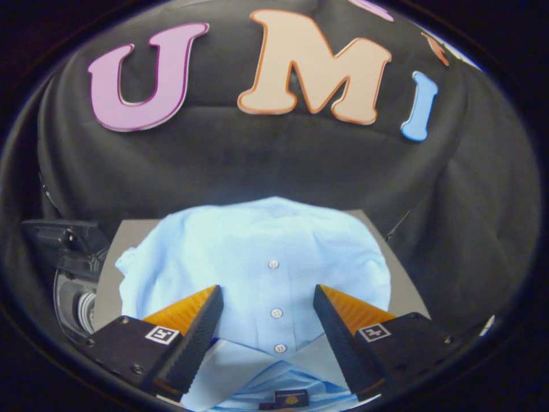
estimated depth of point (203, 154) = 36.0 cm
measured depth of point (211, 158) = 37.1 cm
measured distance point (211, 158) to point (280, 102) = 19.3 cm
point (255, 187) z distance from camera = 44.4 cm
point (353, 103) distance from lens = 31.9 cm
